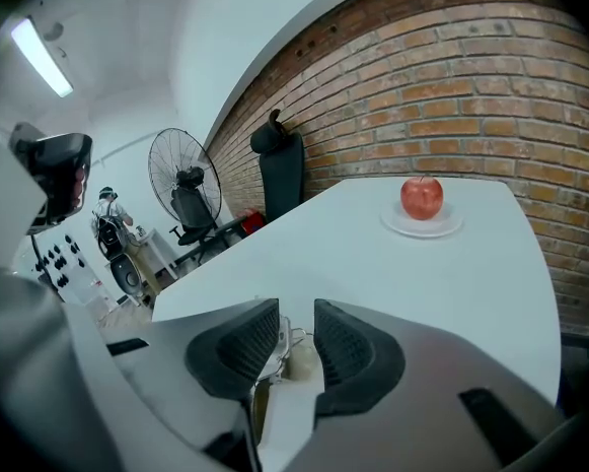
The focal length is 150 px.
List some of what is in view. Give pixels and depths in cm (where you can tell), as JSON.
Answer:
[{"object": "apple", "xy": [423, 197], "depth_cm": 21.6}, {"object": "brick wall", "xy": [498, 103]}]

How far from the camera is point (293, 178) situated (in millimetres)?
689

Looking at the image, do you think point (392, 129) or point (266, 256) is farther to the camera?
point (392, 129)

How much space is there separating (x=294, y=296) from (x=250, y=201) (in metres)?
1.64

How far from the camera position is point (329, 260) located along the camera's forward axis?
24.8 cm

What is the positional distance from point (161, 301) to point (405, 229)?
1.786ft

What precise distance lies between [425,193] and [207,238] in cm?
299.3

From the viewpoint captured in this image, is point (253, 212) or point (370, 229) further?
point (253, 212)

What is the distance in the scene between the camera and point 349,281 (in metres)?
0.20

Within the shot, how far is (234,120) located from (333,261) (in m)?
1.45

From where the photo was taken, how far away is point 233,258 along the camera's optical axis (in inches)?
14.37

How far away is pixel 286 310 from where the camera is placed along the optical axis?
194 mm

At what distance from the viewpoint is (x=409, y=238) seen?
22.0 cm

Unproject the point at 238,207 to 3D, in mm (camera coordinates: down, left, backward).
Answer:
(-415, 823, -2164)

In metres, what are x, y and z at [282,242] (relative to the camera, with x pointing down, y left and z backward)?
(0.014, 0.028, -0.355)

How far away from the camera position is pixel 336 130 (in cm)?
57.6

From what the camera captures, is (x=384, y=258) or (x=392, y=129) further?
(x=392, y=129)

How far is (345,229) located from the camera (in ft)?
1.02
